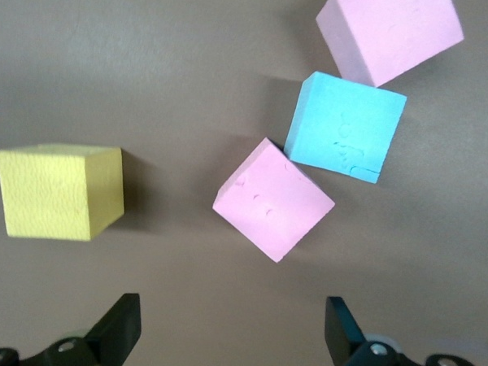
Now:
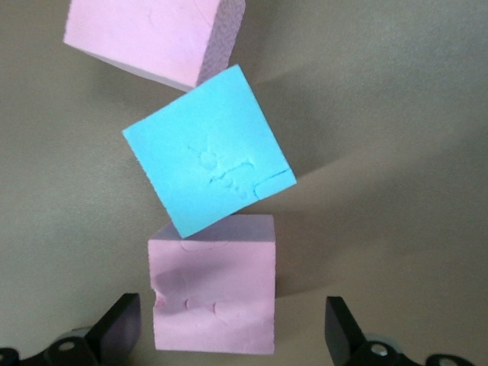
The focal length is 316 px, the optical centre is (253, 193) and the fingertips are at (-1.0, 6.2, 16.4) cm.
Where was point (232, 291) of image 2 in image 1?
[287, 211]
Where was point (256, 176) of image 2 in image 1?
[360, 162]
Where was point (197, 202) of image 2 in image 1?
[317, 147]
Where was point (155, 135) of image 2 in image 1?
[331, 91]
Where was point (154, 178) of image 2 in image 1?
[309, 114]
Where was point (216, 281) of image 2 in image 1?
[285, 198]
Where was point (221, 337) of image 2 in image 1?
[256, 231]
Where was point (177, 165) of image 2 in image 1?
[326, 118]
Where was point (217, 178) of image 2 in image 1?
[339, 145]
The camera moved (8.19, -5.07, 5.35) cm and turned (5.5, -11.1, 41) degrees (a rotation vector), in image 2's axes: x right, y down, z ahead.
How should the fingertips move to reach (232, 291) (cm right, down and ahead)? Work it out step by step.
Match in image 1: (287, 211)
Lens distortion: small
With the camera's turn undone = (287, 211) rotated by (-5.5, 11.1, -41) degrees = (361, 191)
Parallax in x = 361 - 232 = 129 px
Pixels from centre = 361 - 253 = 108 px
Depth = (focal length * move right - pixels from centre * move ahead) / parallax = (316 * 8.19 - 108 * 5.35) / 129 = (2588.04 - 577.8) / 129 = 2010.24 / 129 = 15.6 cm
Right of the camera = (x - centre x) * depth / focal length = (232 - 253) * 15.6 / 316 = -1.0 cm
Down from the camera = (y - centre y) * depth / focal length = (291 - 193) * 15.6 / 316 = 4.8 cm
From the fingertips = (right, down, depth) - fingertips = (-1.0, 4.8, 15.6) - (-1.0, 6.2, 16.4) = (0.0, -1.4, -0.8) cm
Would the fingertips close on that exact spot? maybe
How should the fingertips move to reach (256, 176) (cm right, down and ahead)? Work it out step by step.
Match in image 1: (360, 162)
Lens distortion: small
With the camera's turn undone = (360, 162) rotated by (-5.5, 11.1, -41) degrees = (385, 101)
Parallax in x = 385 - 256 = 129 px
Pixels from centre = 385 - 253 = 132 px
Depth = (focal length * move right - pixels from centre * move ahead) / parallax = (316 * 8.19 - 132 * 5.35) / 129 = (2588.04 - 706.2) / 129 = 1881.84 / 129 = 14.6 cm
Right of the camera = (x - centre x) * depth / focal length = (256 - 253) * 14.6 / 316 = 0.1 cm
Down from the camera = (y - centre y) * depth / focal length = (176 - 193) * 14.6 / 316 = -0.8 cm
From the fingertips = (right, down, depth) - fingertips = (0.1, -0.8, 14.6) - (-1.0, 6.2, 16.4) = (1.1, -7.0, -1.8) cm
Would the fingertips close on that exact spot? no
